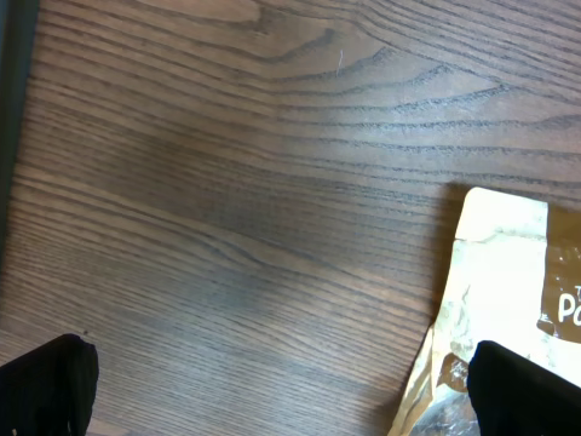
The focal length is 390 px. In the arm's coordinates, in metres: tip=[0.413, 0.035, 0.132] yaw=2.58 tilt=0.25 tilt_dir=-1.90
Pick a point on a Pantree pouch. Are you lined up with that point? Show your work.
Pantree pouch: pixel (556, 277)
Spot straight below the gripper: (291, 225)
Offset right in the picture: about 0.133 m
Offset up in the picture: about -0.016 m
Picture right, in the arm's axes = (cos(yaw), sin(yaw)) = (cos(2.58), sin(2.58)) = (-0.846, 0.533)
Picture up, in the arm's axes = (-sin(yaw), cos(yaw)) = (-0.533, -0.846)
Move = offset right * picture right + offset up * picture up = 0.133 * (-0.846, 0.533) + (-0.016) * (-0.533, -0.846) = (-0.104, 0.084) m
Goal = tip + move = (0.413, 0.035) + (-0.104, 0.084) = (0.309, 0.119) m
Length of the move = sqrt((-0.104)^2 + 0.084^2) = 0.134 m
Lined up (within 0.02 m)? 0.134 >= 0.02, so no
